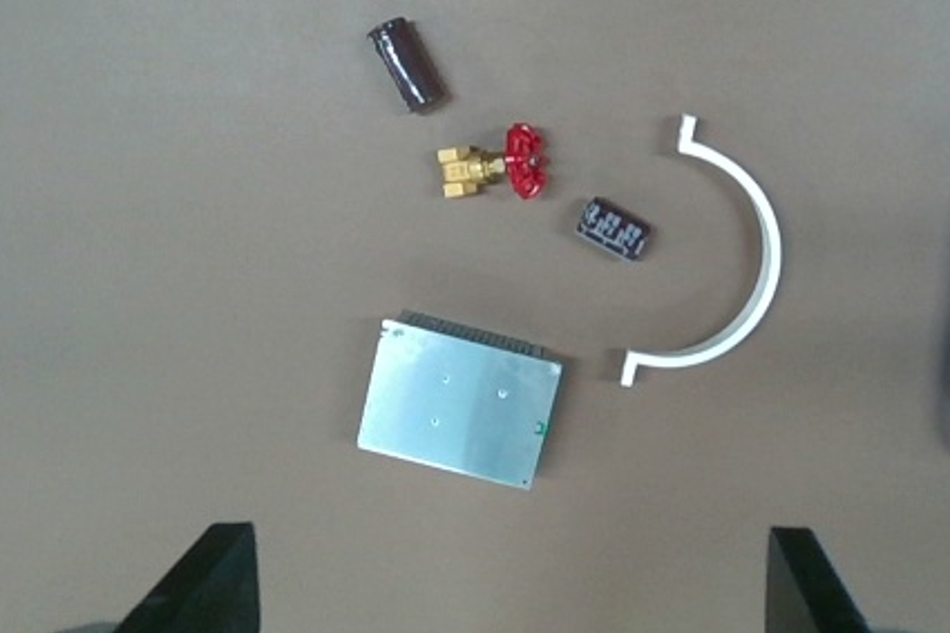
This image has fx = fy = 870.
If someone behind the camera can't find the dark brown cylindrical capacitor, should I say check to the right or left of the white curved clip?

left

Numbering the items starting from the image's left edge, which gets number 1, the dark brown cylindrical capacitor or the white curved clip?

the dark brown cylindrical capacitor

With scissors working up from the picture's bottom, which of the dark brown cylindrical capacitor or the white curved clip do they reach first?

the white curved clip

If the photo were flipped upside down, which of the dark brown cylindrical capacitor or the white curved clip would end up nearer the top edge?

the white curved clip

